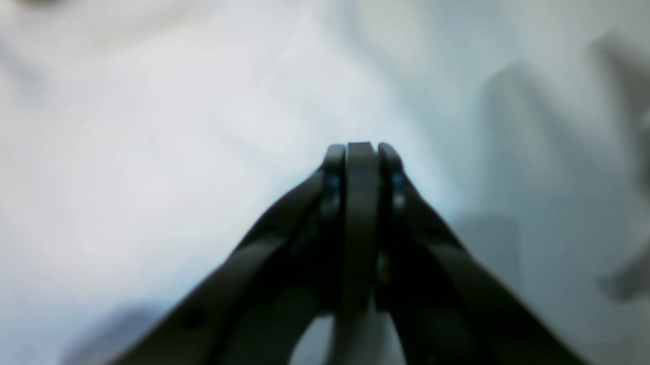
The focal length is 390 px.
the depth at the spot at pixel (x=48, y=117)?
approximately 0.159 metres
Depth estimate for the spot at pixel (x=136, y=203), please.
approximately 0.156 metres
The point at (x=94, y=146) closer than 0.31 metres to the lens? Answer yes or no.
yes
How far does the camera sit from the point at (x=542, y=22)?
approximately 0.193 metres
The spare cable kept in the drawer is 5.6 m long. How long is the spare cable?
5.6 m
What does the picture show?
A dark gripper reaches up from the bottom of the frame in front of a blurry, pale white and bluish-grey surface with some shadowy patches.
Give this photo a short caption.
Dark gripper over a pale surface
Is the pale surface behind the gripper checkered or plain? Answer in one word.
Plain
